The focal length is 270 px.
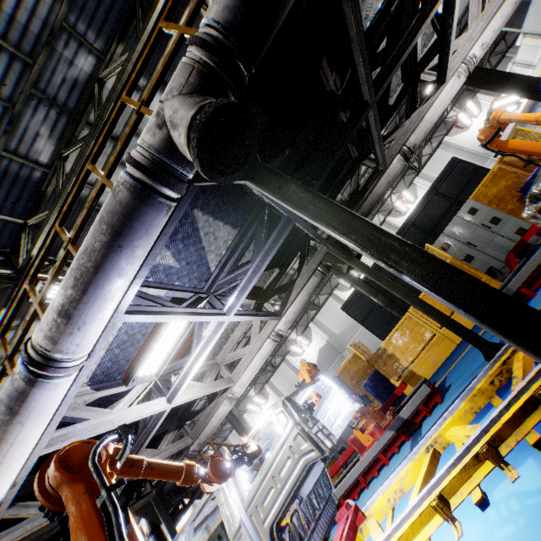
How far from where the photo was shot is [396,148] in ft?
18.7

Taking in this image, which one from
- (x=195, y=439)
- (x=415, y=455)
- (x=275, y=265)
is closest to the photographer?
(x=415, y=455)

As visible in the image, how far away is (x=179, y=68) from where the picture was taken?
6.79ft

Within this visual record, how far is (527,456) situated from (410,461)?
5.84 ft

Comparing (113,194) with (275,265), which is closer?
(113,194)

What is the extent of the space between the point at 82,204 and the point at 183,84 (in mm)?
6951

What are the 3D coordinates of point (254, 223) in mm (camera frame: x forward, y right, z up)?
(4605, -281, 799)

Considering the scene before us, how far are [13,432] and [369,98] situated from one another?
18.7 feet

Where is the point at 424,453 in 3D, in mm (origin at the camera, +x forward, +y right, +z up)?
(3418, 1949, -2312)

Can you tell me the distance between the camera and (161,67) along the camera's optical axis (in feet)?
10.6

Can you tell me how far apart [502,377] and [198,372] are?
5.47 meters

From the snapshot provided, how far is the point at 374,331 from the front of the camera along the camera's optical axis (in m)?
14.6

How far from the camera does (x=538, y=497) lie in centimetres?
179

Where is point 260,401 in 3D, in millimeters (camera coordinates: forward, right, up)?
(27000, -970, -13120)

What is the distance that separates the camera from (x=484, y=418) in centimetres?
320

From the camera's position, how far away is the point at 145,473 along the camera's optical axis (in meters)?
2.29

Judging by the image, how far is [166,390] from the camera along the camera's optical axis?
500 cm

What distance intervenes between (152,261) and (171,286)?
1573 millimetres

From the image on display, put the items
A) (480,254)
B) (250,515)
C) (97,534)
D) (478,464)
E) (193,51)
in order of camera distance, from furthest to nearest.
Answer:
(480,254) > (250,515) > (478,464) > (193,51) > (97,534)

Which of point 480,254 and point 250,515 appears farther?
point 480,254

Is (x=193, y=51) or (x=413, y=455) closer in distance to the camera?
(x=193, y=51)

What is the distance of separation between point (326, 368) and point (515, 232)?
64.7 ft

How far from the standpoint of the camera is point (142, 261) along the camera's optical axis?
2555 millimetres
